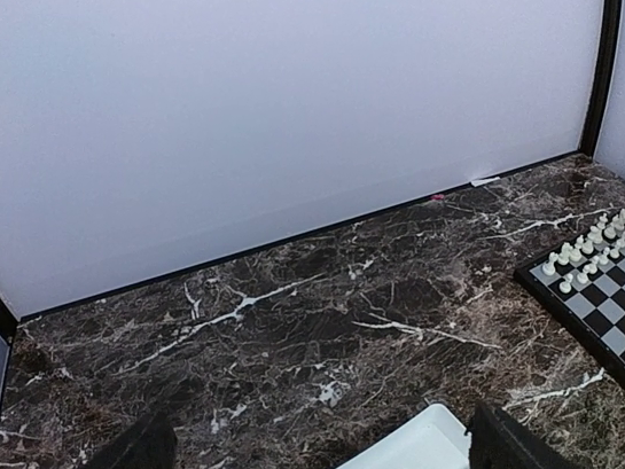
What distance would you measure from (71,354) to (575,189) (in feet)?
2.740

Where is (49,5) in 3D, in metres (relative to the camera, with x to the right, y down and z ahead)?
(-0.287, -0.248, 0.311)

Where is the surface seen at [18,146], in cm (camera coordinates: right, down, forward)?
(-35.9, -10.6, 38.1)

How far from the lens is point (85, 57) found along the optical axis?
362mm

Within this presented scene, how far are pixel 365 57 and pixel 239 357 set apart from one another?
40.2 centimetres

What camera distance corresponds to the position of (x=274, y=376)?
15.40 inches

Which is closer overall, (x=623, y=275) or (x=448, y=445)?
(x=448, y=445)

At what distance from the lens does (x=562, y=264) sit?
0.443 meters

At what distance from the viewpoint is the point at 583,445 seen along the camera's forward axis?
276mm

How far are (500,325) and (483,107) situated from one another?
1.228 feet

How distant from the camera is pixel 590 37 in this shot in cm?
58.6

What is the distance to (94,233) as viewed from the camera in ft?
1.580

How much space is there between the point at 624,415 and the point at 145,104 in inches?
24.92

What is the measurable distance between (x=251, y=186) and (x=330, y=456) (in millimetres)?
356

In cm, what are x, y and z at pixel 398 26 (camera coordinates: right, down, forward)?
(11.6, -27.8, 47.1)

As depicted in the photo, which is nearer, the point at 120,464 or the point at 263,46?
the point at 120,464

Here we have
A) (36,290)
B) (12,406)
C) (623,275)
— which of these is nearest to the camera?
(12,406)

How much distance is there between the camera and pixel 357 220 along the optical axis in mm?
595

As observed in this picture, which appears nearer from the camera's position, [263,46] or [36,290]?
[263,46]

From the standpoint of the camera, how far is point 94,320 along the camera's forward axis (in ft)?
1.534

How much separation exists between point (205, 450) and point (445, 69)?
1.899 ft

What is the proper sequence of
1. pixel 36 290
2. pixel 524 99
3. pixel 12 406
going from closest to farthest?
1. pixel 12 406
2. pixel 36 290
3. pixel 524 99

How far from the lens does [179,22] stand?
0.380 meters
